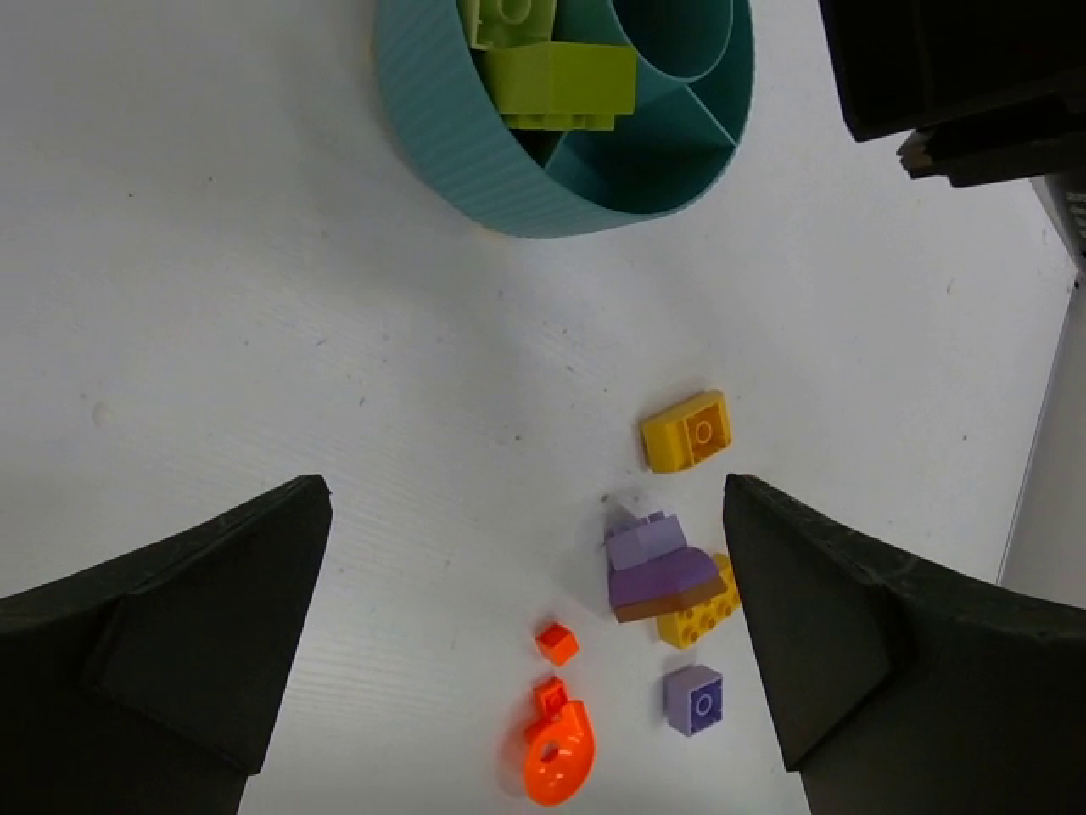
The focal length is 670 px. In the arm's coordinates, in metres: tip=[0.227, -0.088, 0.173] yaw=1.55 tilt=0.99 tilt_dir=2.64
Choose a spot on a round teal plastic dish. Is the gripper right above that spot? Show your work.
Round teal plastic dish: pixel (530, 185)
Spot straight below the gripper: (312, 438)
Gap right in the image ≈ 0.055 m
Gap up in the image ≈ 0.095 m
Image right, in the arm's axes = (cos(yaw), sin(yaw)) = (cos(1.55), sin(1.55)) = (0.021, 1.000)
Image up, in the arm's axes = (-sin(yaw), cos(yaw)) = (-1.000, 0.021)
Move = gap right × image right + gap up × image up = 0.055 × (0.021, 1.000) + 0.095 × (-1.000, 0.021) = (-0.094, 0.057) m
Target = tip + move = (0.227, -0.088) + (-0.094, 0.057) = (0.133, -0.031) m
Length of the move = √((-0.094)² + 0.057²) = 0.110 m
Lined up (within 0.02 m)? 0.110 ≥ 0.02, so no
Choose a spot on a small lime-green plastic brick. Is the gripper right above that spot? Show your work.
Small lime-green plastic brick: pixel (548, 85)
Spot straight below the gripper: (312, 438)
Gap right in the image ≈ 0.035 m
Gap up in the image ≈ 0.111 m
Image right, in the arm's axes = (cos(yaw), sin(yaw)) = (cos(1.55), sin(1.55)) = (0.021, 1.000)
Image up, in the arm's axes = (-sin(yaw), cos(yaw)) = (-1.000, 0.021)
Move = gap right × image right + gap up × image up = 0.035 × (0.021, 1.000) + 0.111 × (-1.000, 0.021) = (-0.110, 0.037) m
Target = tip + move = (0.227, -0.088) + (-0.110, 0.037) = (0.117, -0.051) m
Length of the move = √((-0.110)² + 0.037²) = 0.116 m
Lined up (within 0.02 m)? 0.116 ≥ 0.02, so no
